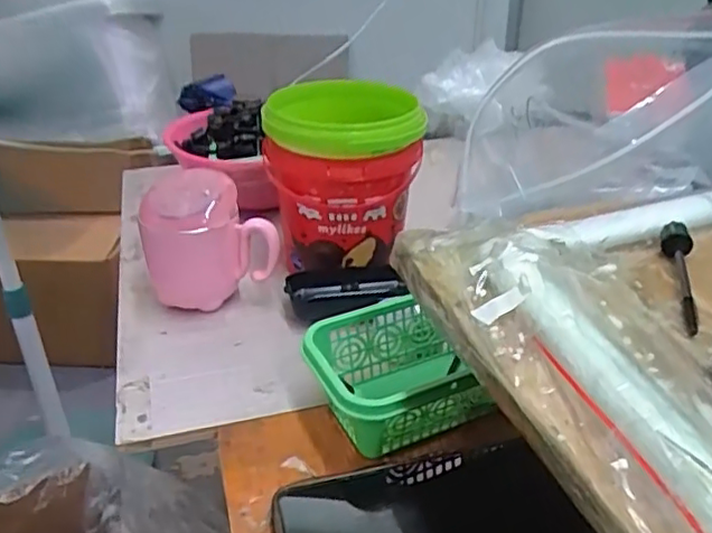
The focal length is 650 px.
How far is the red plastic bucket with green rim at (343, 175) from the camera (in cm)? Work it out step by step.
Edge pixels: (343, 79), (343, 267)
Real span ≈ 16.8 cm
Span in the image = 267 - 79 = 188 px
Depth = focal length · real span / span in the image = 650 · 16.8 / 188 = 58.1 cm
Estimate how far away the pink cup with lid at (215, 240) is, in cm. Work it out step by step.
Edge pixels: (208, 169), (208, 311)
Real span ≈ 11.9 cm
Span in the image = 311 - 169 = 142 px
Depth = focal length · real span / span in the image = 650 · 11.9 / 142 = 54.5 cm
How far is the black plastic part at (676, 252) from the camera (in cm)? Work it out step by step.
Edge pixels: (664, 226), (697, 332)
Real span ≈ 5.4 cm
Span in the image = √((697 - 664)² + (332 - 226)²) = 111 px
Depth = focal length · real span / span in the image = 650 · 5.4 / 111 = 31.6 cm
